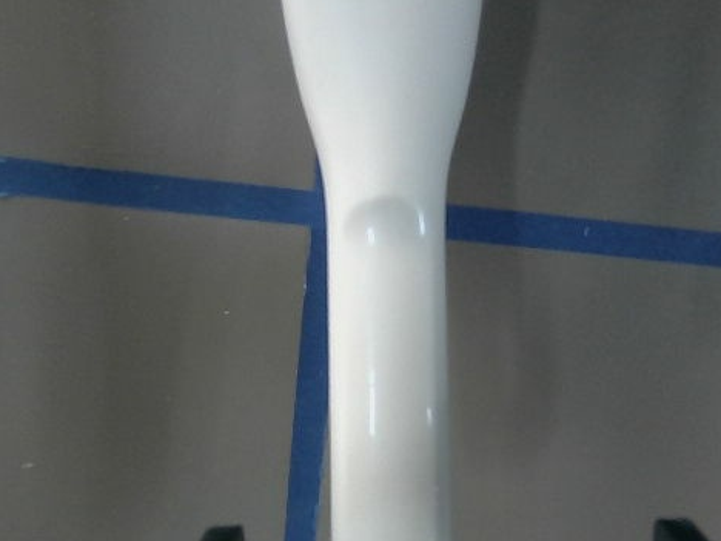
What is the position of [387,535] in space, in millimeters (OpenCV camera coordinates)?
(5, 51, 136)

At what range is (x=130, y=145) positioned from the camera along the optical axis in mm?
190

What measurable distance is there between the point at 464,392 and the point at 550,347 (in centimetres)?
2.9

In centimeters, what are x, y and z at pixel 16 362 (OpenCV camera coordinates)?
(-9.8, 2.6, 20.9)

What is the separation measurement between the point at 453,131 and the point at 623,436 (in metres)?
0.12

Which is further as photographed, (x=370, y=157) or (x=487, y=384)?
(x=487, y=384)

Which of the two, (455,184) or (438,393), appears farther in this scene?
(455,184)

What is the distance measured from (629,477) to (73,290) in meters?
0.17

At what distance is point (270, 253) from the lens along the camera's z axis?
197 millimetres

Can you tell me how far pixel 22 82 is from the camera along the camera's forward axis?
185 millimetres

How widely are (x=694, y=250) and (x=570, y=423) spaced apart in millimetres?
62

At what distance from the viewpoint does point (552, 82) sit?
18.2 cm

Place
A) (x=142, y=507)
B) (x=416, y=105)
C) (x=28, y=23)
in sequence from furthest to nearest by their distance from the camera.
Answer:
(x=142, y=507) → (x=28, y=23) → (x=416, y=105)

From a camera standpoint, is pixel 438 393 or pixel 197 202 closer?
pixel 438 393

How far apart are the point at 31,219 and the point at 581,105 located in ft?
0.49

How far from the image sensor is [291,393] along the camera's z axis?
0.689 feet

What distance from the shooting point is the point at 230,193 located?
19.2 cm

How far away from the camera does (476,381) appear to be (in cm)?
20.8

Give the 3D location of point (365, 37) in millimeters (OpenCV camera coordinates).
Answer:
(1, -42, 128)

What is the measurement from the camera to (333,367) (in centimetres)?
14.2

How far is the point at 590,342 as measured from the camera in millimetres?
204

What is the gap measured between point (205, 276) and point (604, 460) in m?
0.13

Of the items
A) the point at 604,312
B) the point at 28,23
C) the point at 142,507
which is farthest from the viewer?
the point at 142,507
